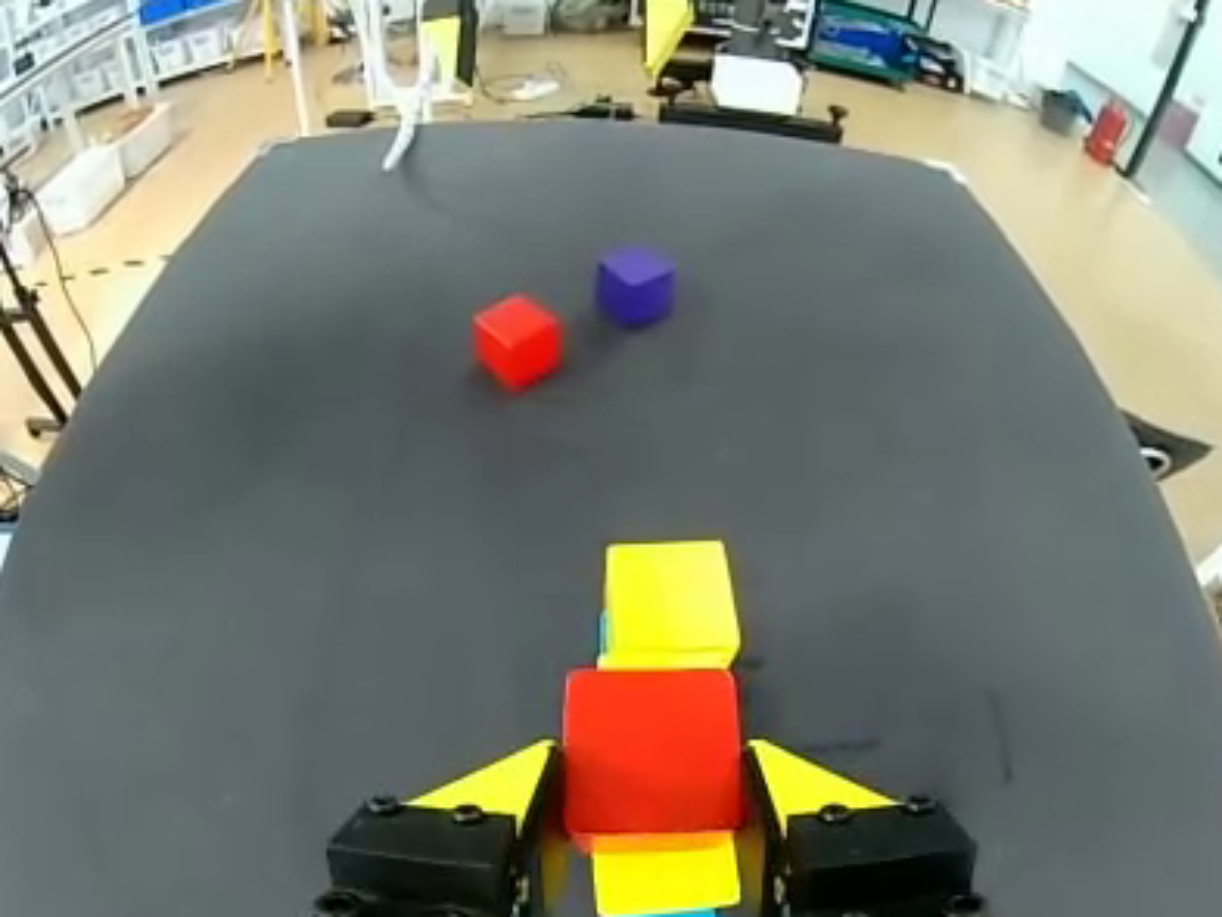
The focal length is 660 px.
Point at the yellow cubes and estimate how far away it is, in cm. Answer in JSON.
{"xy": [670, 604], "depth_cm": 15.7}
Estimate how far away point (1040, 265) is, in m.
1.962
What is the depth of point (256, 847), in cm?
17.7
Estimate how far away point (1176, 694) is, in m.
0.244
